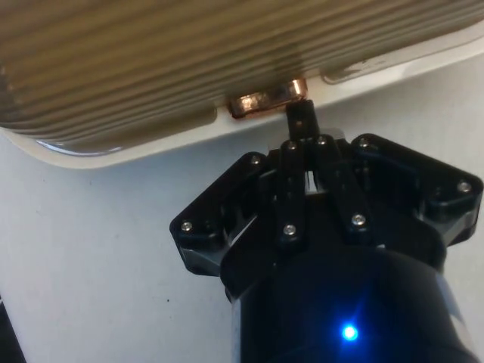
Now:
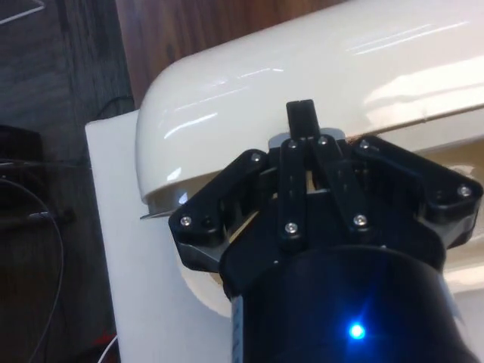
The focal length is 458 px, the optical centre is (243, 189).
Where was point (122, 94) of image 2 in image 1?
out of view
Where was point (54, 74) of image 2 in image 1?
out of view
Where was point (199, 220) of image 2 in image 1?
moved
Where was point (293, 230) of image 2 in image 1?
moved
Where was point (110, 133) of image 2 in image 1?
out of view
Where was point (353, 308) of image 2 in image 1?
on the gripper
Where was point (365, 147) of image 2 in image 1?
moved
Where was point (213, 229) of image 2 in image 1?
moved
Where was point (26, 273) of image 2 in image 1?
out of view
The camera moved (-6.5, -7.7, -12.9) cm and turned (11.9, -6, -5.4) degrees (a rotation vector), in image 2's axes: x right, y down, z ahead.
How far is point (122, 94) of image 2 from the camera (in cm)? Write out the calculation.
Match in image 1: out of view, so can't triangulate
Estimated depth ≈ 152.8 cm
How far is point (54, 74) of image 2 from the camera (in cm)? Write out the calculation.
Match in image 1: out of view, so can't triangulate
Estimated depth ≈ 161.0 cm
